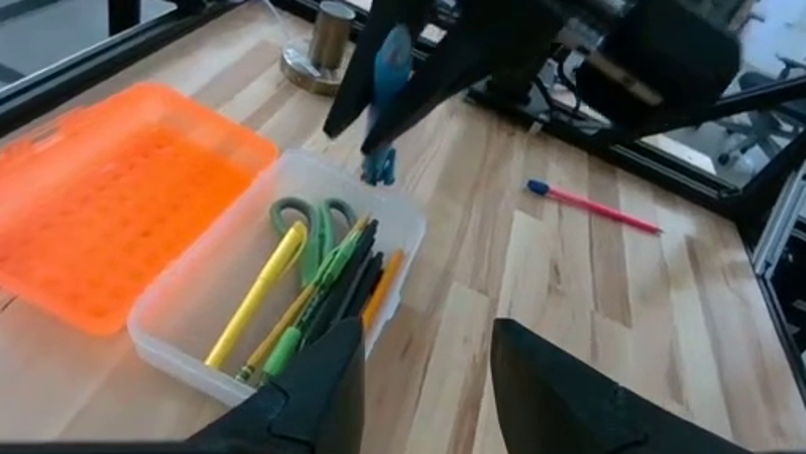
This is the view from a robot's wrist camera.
Question: Starting from the centre of the picture, which direction leads toward the yellow pen at pixel 251,299, left or right?
A) left B) right
Answer: A

Question: After mirroring the image left-to-right, would the yellow pen at pixel 251,299 sit to the right or left of the blue pen at pixel 389,84?
A) right B) left
Answer: A

Question: Discarding the one that sits higher in the picture, which of the blue pen at pixel 389,84 or the yellow pen at pixel 251,299 is kept?
A) the blue pen B) the yellow pen
Answer: B

Question: With equal real widths, which would appear narrower in the image: the blue pen at pixel 389,84 or the yellow pen at pixel 251,299?
A) the yellow pen B) the blue pen
Answer: A

